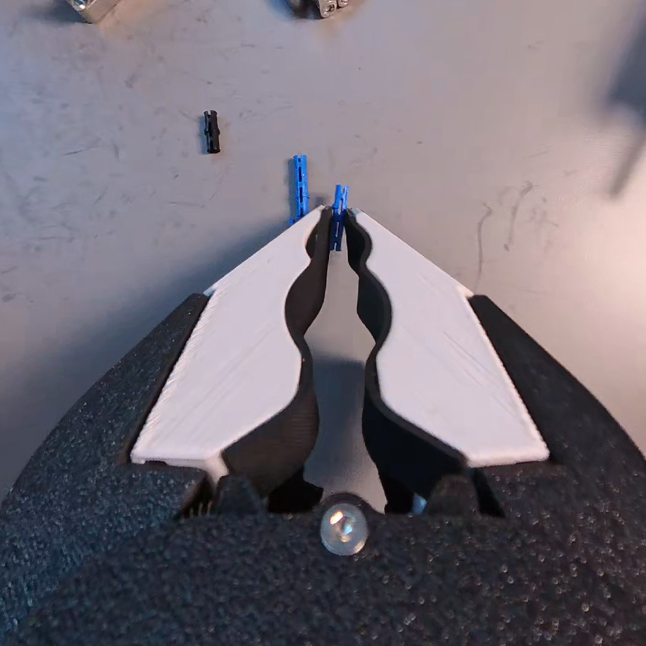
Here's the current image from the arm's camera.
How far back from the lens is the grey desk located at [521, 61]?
About 14.5 cm.

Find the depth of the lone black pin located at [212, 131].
It's 15.5 cm away.

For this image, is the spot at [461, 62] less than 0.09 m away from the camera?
nope

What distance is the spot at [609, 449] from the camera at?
Looks like 6.7 cm.

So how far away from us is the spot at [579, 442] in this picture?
It's about 6.8 cm away.

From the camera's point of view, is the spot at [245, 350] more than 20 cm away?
nope

